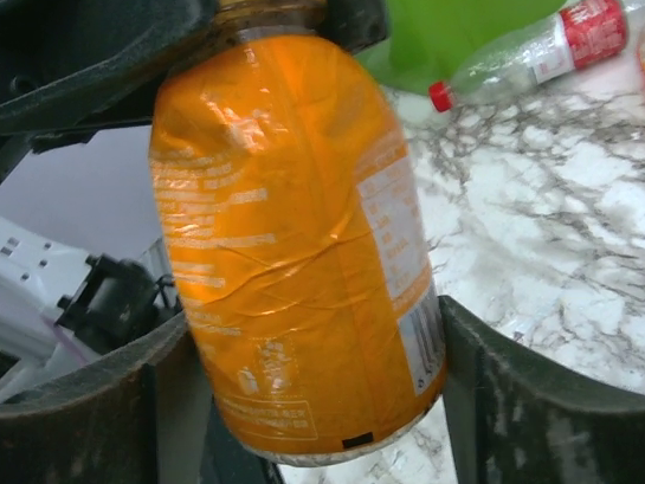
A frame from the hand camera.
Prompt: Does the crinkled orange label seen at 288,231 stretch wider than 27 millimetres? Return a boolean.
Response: True

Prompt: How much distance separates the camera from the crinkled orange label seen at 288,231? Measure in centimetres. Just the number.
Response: 9.3

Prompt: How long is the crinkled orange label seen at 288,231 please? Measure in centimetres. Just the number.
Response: 8.8

